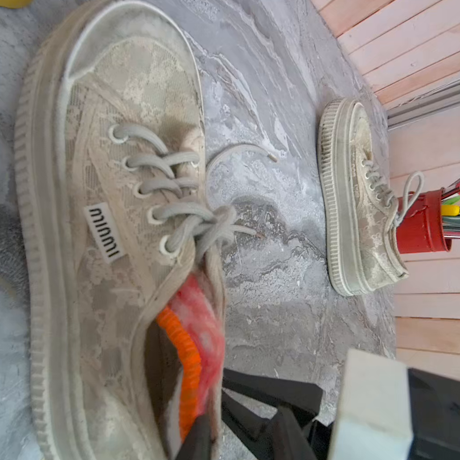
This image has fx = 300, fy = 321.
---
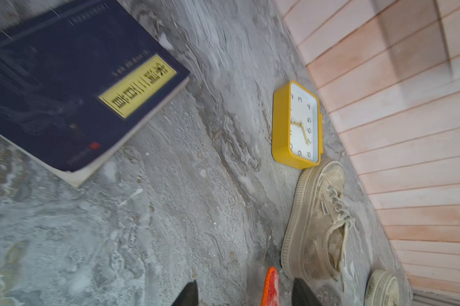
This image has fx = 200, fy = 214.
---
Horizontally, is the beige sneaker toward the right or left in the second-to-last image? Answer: left
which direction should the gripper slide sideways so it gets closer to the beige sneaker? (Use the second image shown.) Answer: right
